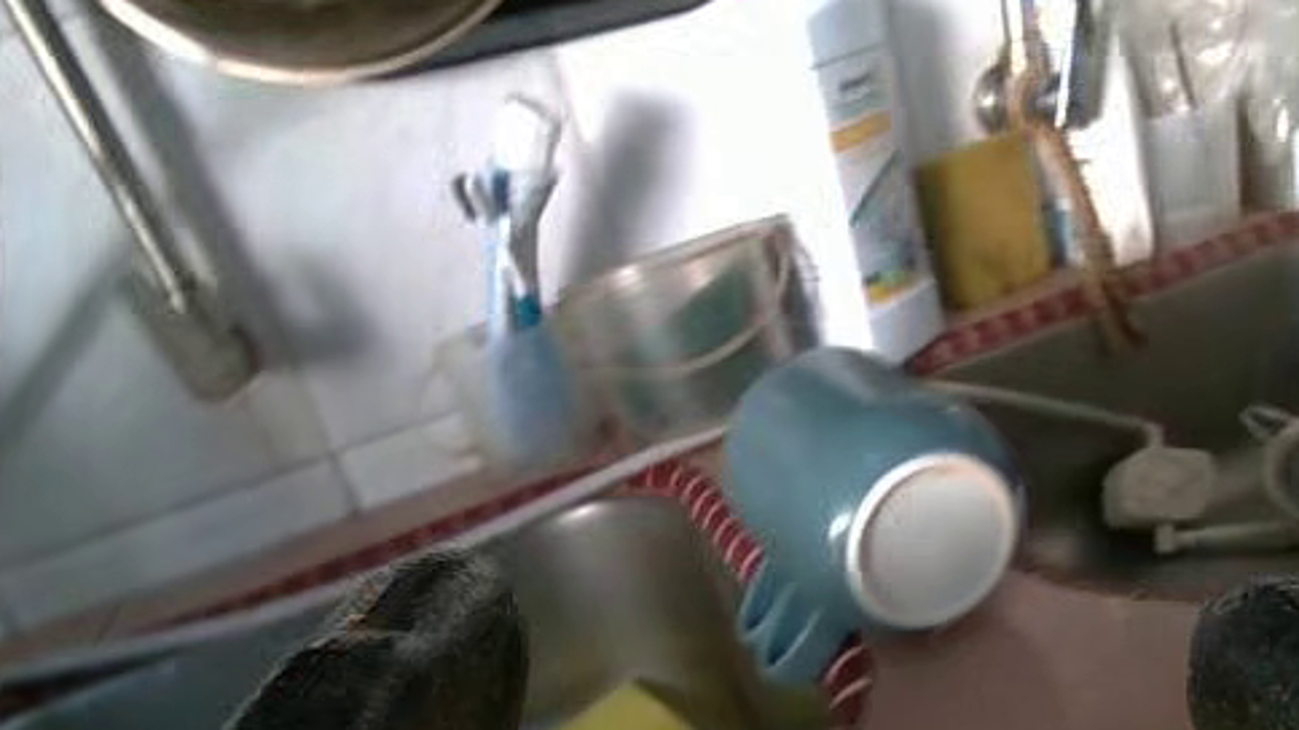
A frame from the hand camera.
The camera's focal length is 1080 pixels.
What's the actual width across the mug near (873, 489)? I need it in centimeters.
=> about 8.4 cm
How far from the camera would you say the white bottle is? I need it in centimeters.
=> about 53.5 cm
